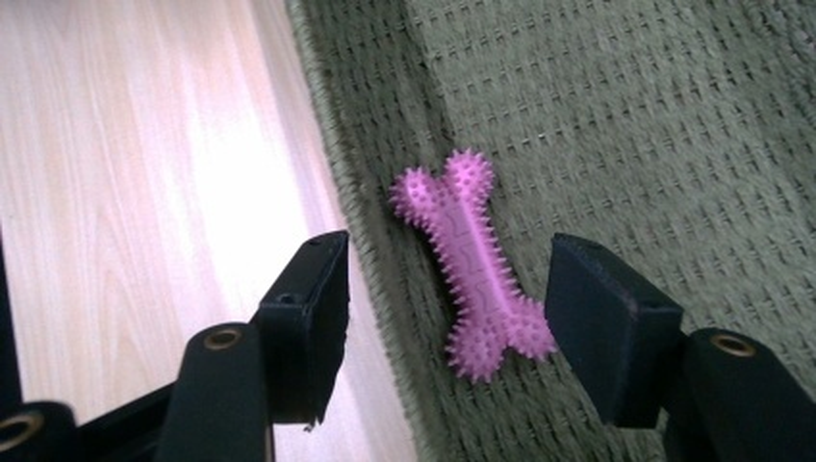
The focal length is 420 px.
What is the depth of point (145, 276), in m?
0.265
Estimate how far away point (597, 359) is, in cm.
8.0
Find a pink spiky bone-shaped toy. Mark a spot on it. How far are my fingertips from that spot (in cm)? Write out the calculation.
Where the fingertips would meet: at (440, 255), depth ≈ 11.2 cm
Pink spiky bone-shaped toy: at (439, 205), depth ≈ 22.0 cm
Forward = object depth − fingertip depth = 22.0 − 11.2 = 10.8 cm
Right of the fingertips ≈ 0.8 cm
Down from the fingertips ≈ -2.0 cm
Total distance = √(forward² + right² + down²) = √(10.8² + 0.8² + (-2.0)²) = 11.0 cm
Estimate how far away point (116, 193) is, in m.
0.277
